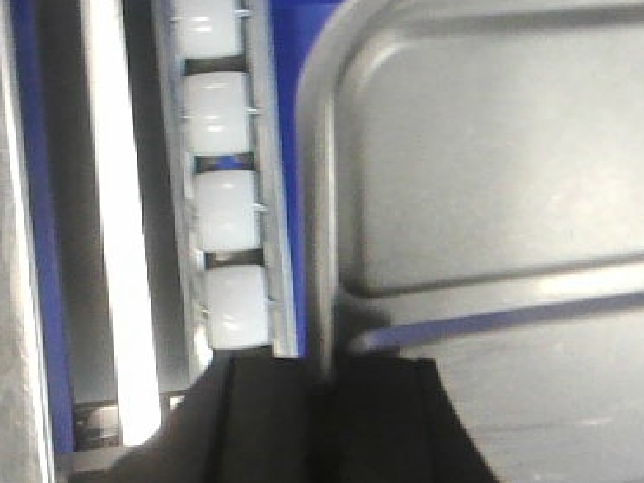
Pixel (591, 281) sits 13 cm from the camera.
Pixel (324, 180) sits 12 cm from the camera.
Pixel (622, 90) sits 13 cm from the camera.
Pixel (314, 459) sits 9 cm from the camera.
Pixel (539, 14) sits 12 cm from the camera.
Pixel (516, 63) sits 12 cm from the camera.
